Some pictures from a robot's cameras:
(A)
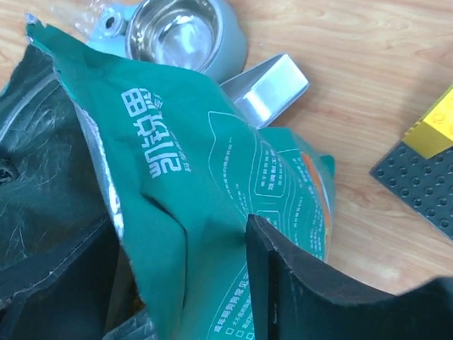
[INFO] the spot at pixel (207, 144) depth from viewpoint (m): 0.152
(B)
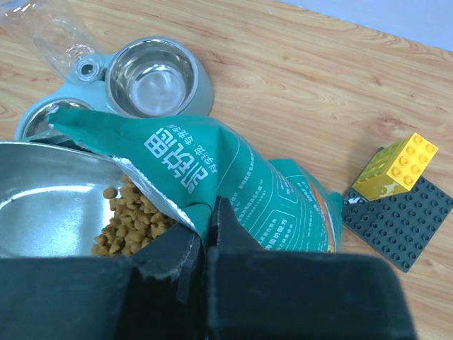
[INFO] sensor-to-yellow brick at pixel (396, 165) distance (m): 0.347
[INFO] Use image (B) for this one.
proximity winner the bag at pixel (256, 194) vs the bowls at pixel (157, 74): bag
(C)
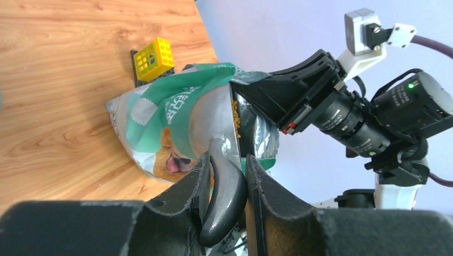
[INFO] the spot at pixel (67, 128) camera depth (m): 0.420
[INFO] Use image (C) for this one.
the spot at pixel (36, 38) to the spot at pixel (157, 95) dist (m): 0.306
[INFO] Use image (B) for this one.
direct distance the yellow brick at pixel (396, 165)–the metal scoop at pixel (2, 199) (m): 0.365
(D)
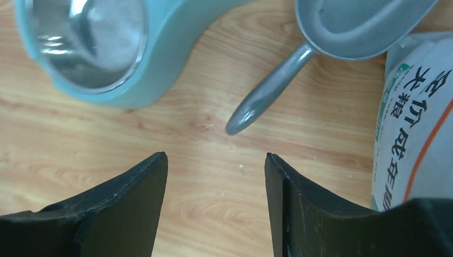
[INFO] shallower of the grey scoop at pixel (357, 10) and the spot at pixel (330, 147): grey scoop at pixel (357, 10)
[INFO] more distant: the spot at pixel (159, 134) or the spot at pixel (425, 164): spot at pixel (159, 134)
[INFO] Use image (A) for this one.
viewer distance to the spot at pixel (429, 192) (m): 0.405
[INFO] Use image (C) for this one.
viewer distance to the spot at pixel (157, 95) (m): 0.292
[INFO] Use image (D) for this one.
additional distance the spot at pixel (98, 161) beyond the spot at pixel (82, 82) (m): 0.075
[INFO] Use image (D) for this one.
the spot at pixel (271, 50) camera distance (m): 0.234
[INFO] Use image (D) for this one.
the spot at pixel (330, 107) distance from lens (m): 0.236
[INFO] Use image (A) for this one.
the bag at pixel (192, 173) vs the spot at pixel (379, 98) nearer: bag at pixel (192, 173)
